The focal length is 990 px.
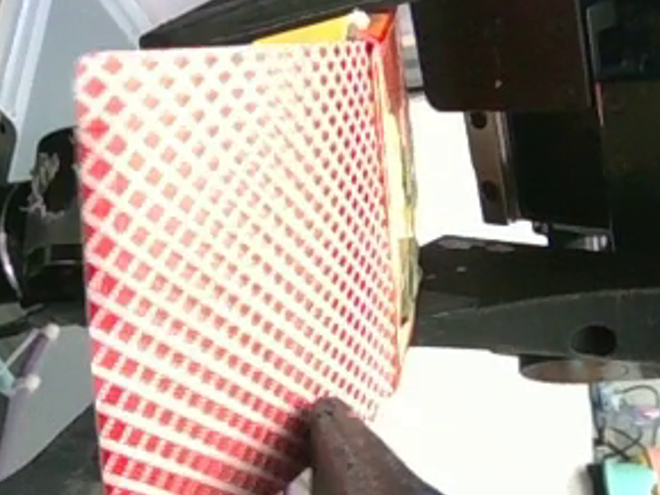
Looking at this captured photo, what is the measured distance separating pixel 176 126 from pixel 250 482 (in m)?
0.05

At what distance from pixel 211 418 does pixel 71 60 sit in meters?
0.57

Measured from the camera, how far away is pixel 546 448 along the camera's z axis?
205.5 centimetres

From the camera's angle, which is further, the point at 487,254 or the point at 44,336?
the point at 44,336

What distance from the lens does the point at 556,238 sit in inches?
10.22

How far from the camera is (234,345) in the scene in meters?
0.13

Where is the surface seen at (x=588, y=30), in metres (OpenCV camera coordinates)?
(0.056, -0.047, 0.223)

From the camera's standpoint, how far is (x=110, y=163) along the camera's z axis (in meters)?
0.11

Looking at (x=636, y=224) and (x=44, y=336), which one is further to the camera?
(x=44, y=336)

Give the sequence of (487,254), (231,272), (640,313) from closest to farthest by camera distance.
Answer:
(231,272) < (640,313) < (487,254)

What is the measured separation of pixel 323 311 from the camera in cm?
14.6

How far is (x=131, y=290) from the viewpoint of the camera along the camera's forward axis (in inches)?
4.42

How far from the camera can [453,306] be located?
8.55 inches

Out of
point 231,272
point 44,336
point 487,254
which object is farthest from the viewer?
point 44,336

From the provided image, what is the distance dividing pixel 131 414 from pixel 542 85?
15.2cm

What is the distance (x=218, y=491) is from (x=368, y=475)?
0.03 meters

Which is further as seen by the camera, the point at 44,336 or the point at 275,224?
the point at 44,336

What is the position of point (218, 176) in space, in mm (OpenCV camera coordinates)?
(-14, -9, 122)

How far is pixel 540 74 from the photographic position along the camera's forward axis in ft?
0.77

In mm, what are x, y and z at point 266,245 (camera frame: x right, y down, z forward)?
(-9, 0, 132)

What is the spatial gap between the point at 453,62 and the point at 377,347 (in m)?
0.10

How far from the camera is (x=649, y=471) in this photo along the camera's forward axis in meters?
2.30

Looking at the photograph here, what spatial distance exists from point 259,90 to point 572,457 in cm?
229.6
